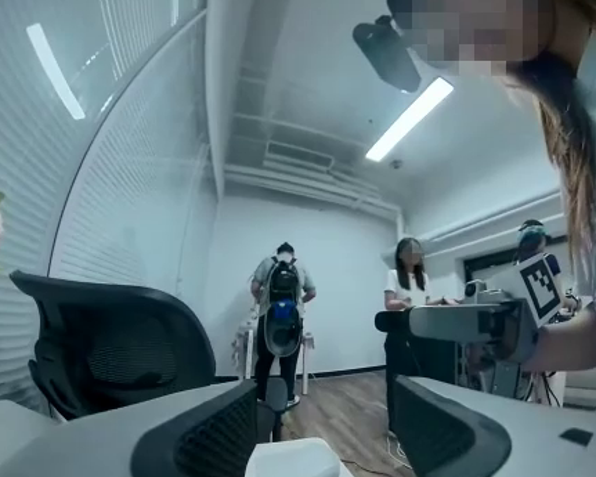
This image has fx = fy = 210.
> Which is the more faraway one, the point at (273, 195) or the point at (336, 101)?
point at (273, 195)
> Which is the more faraway one, the point at (392, 444) or the point at (444, 234)?
point at (444, 234)
> Which is the more faraway one, the point at (401, 387) or the point at (504, 159)?
point at (504, 159)
> Need depth of the point at (427, 244) from the camera. Report lengths in centimetres. Just the number.
267
